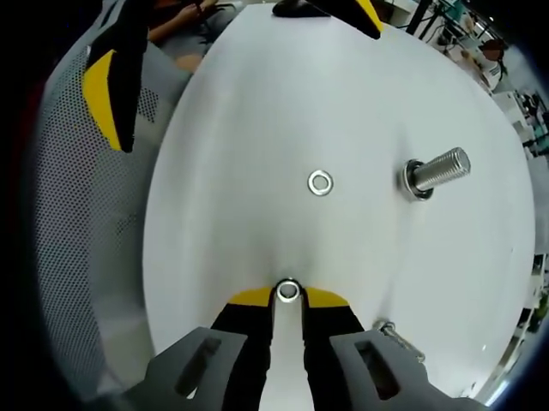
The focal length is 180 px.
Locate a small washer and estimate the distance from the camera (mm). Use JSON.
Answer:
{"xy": [288, 291], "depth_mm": 123}

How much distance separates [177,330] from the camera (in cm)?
12.0

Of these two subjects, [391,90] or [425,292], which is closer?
[425,292]

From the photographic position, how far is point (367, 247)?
0.13m

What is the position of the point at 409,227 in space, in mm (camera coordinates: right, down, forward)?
(111, 16, 128)

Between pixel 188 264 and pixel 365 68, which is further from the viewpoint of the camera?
pixel 365 68

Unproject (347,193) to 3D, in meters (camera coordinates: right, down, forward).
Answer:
(0.052, -0.012, 0.133)

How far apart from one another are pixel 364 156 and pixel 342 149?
2.0 cm

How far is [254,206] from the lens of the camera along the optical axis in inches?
5.24

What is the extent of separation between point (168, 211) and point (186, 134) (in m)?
0.07

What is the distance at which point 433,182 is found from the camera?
9.7 centimetres

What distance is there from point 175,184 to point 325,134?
13.5 cm

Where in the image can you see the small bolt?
[400, 337]

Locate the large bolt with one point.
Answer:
(437, 173)

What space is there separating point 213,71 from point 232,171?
13.8 cm

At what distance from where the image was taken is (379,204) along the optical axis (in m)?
0.13

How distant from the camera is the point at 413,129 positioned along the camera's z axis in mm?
141

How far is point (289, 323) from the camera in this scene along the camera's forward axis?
0.397 feet

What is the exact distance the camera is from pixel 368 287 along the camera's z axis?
0.12 meters
